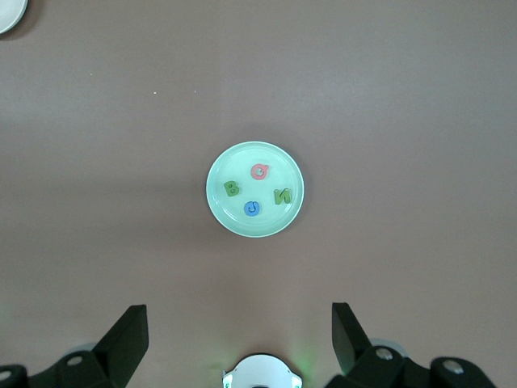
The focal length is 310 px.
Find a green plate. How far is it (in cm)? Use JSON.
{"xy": [254, 181], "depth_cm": 65.1}
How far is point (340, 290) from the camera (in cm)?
69.9
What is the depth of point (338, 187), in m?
0.65
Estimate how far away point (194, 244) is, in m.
0.69
